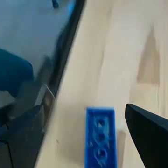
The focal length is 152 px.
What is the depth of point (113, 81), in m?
0.211
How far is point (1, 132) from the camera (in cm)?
6.6
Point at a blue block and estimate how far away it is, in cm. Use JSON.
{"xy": [101, 137], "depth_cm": 15.8}
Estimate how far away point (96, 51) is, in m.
0.237
